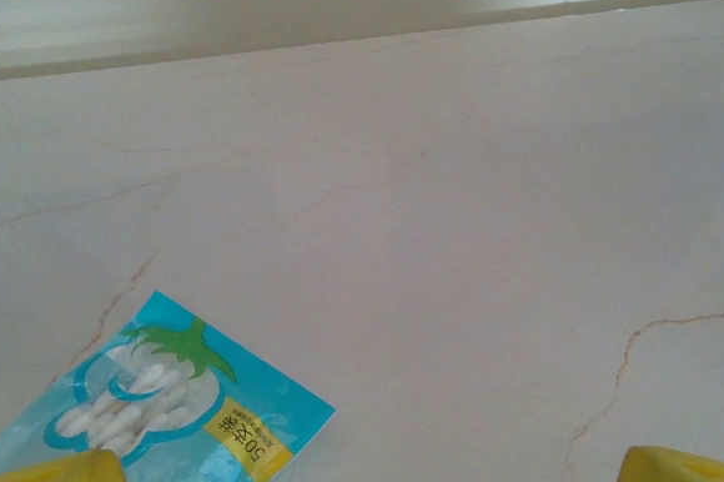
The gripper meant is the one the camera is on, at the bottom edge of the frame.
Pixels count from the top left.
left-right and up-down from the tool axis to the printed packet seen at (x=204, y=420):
Left: 52 millimetres; down: 32 millimetres
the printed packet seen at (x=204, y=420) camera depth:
155 millimetres
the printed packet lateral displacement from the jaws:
Left: 52 millimetres
